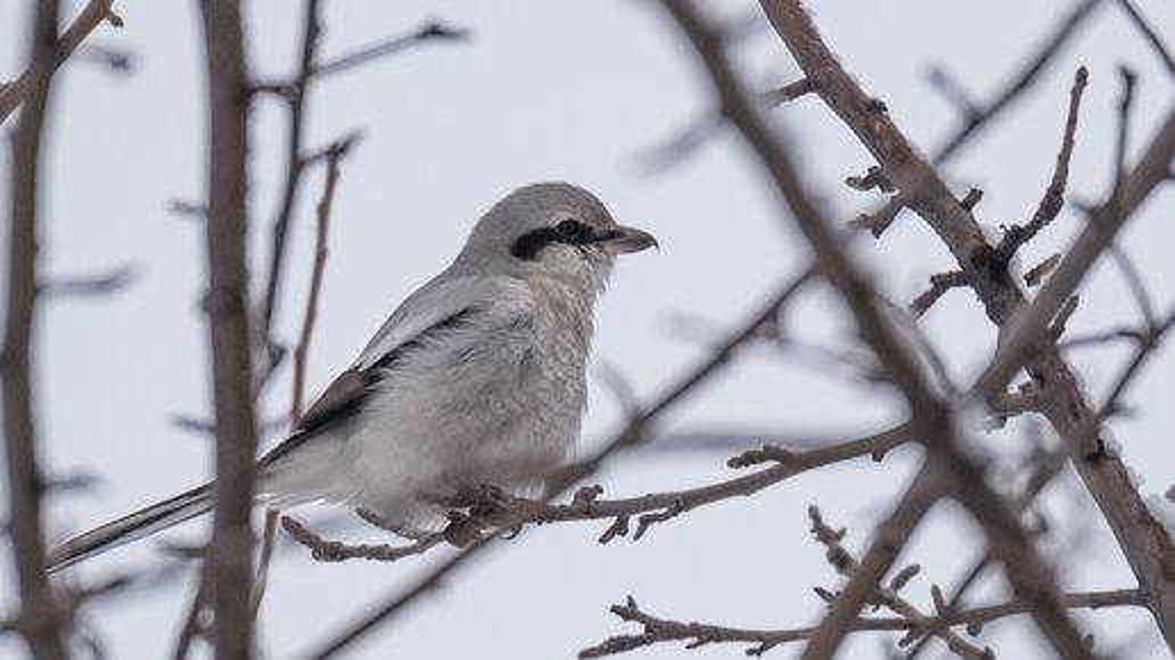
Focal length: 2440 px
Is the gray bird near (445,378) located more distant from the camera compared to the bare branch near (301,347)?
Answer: yes
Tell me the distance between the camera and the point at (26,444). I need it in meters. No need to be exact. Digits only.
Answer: 0.57
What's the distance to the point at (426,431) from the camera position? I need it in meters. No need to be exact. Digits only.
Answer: 0.95
